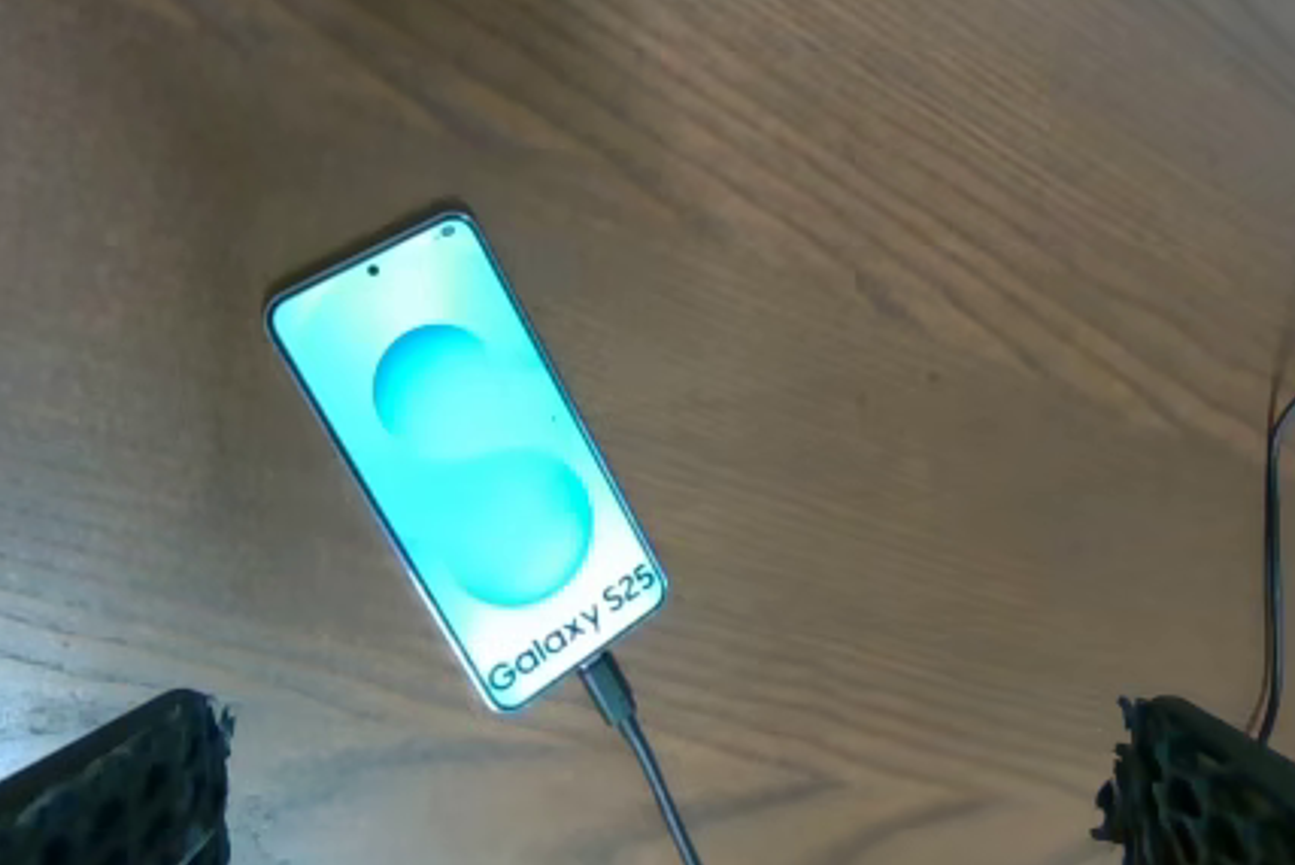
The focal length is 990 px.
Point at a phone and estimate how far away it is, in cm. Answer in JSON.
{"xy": [401, 332], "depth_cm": 29.3}
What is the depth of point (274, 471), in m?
0.284
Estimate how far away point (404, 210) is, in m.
0.303
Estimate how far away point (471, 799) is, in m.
0.310
